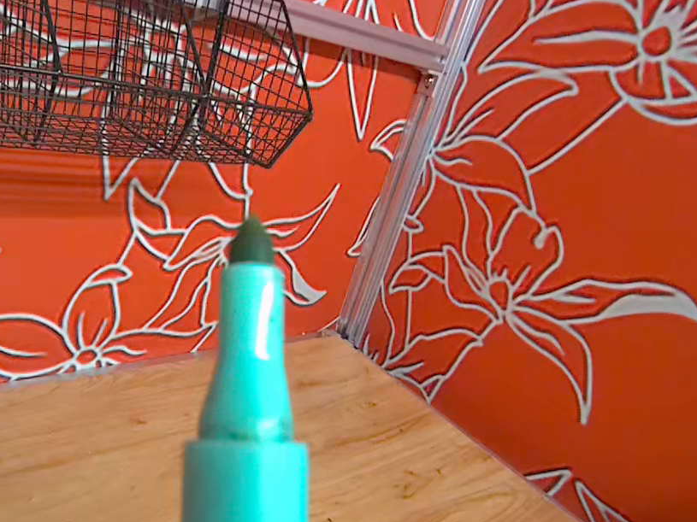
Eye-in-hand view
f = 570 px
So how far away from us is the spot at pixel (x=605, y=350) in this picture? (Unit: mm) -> Somewhere near 755 mm.
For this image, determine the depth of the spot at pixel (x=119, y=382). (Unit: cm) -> Somewhere near 61.4 cm.
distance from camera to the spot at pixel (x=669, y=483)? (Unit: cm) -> The spot at pixel (x=669, y=483) sits about 71.2 cm away.
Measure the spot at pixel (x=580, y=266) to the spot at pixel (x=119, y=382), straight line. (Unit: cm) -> Approximately 56.4 cm.
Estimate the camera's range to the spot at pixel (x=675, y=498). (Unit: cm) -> The camera is 70.7 cm from the spot at pixel (x=675, y=498).
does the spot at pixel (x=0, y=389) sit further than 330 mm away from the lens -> Yep
